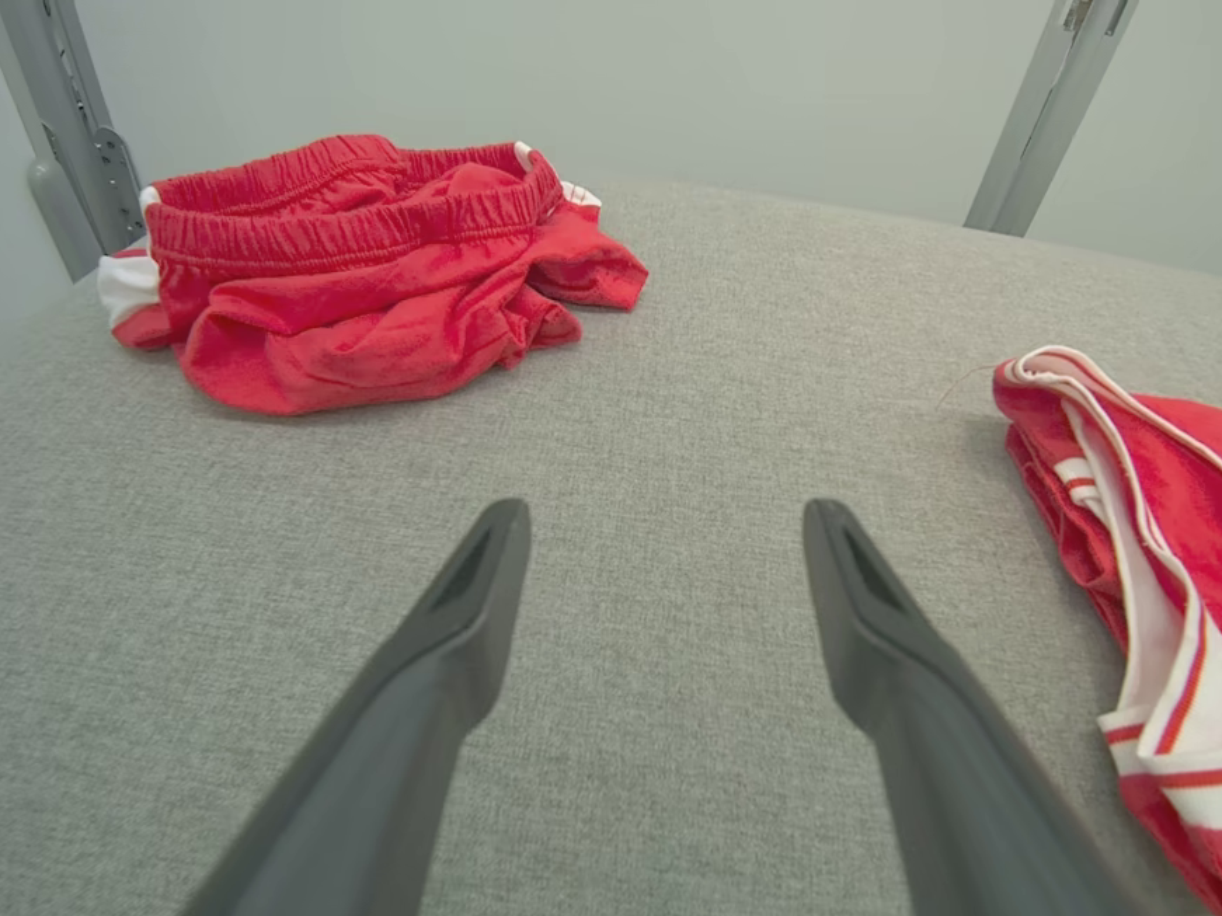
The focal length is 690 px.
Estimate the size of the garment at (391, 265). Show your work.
Physical size: about 20.1 cm
Edges: (103, 301), (611, 238)
Apparent size = sqrt((611 - 103)^2 + (301 - 238)^2) = 512 px
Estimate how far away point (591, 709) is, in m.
0.184
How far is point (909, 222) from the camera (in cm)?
45.5
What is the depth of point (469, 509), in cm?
22.1
